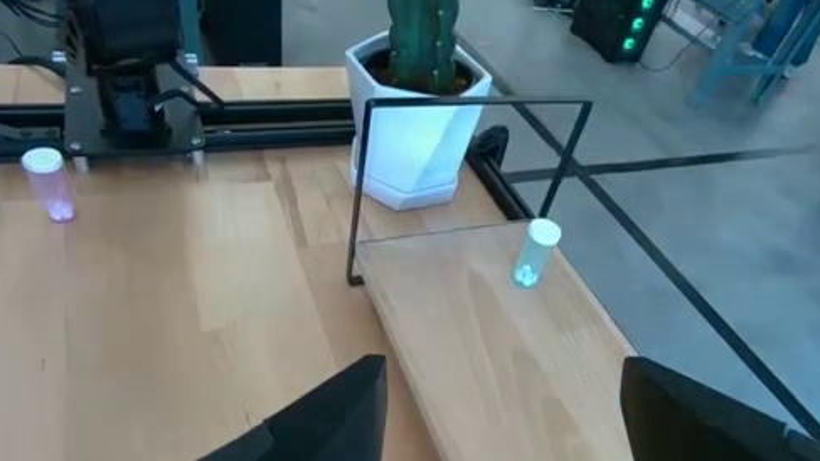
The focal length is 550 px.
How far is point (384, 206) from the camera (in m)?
0.600
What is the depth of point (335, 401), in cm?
8.4
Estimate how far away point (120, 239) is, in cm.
48.7
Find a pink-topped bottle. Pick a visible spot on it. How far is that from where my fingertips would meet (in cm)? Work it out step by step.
Where the fingertips would meet: at (504, 384), depth ≈ 10.9 cm
Pink-topped bottle: at (51, 180), depth ≈ 46.0 cm
Forward = object depth - fingertip depth = 46.0 - 10.9 = 35.1 cm
Right of the fingertips ≈ -35.2 cm
Down from the fingertips ≈ -11.3 cm
Total distance = sqrt(forward^2 + right^2 + down^2) = sqrt(35.1^2 + (-35.2)^2 + (-11.3)^2) = 51.0 cm
